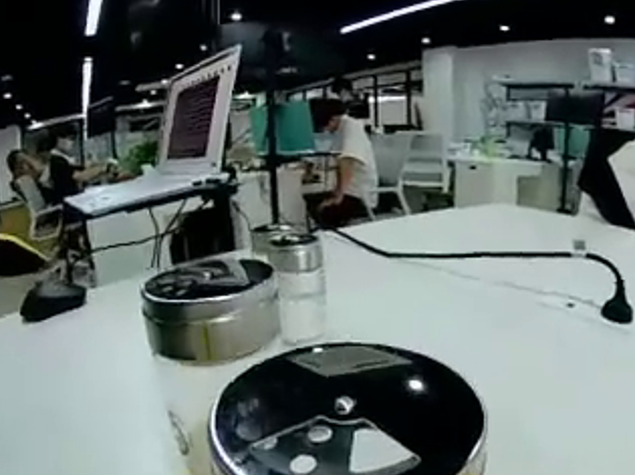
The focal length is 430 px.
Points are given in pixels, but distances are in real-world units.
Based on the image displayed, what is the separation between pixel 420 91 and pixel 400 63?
56.1 centimetres

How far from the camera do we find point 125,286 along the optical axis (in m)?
0.558

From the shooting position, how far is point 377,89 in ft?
20.435

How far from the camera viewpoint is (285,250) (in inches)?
13.26

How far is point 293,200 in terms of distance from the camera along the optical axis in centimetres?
235.9

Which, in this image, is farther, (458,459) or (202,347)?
(202,347)

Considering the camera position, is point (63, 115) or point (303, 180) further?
point (63, 115)

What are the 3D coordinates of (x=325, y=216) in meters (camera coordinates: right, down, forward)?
(0.043, -0.117, 2.330)

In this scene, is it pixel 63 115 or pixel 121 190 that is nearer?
pixel 121 190

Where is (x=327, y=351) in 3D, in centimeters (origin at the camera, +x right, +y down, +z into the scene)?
(0.2, 2.5, 9.2)

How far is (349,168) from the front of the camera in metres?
2.295

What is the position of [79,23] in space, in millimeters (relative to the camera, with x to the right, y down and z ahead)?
(-2543, -2405, 3616)

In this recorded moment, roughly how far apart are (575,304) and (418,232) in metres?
0.380

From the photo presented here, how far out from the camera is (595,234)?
0.734 m

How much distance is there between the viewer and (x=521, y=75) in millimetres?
5028

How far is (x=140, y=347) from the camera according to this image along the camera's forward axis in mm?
369

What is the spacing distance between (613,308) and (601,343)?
0.061 m

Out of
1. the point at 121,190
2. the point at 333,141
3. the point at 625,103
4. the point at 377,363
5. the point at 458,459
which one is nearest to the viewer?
the point at 458,459

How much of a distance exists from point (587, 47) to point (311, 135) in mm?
4588

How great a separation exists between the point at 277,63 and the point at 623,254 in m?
1.732

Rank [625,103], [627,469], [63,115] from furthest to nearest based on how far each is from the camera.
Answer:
[63,115] → [625,103] → [627,469]

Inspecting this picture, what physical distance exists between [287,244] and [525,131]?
18.190ft

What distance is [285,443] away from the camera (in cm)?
6.6
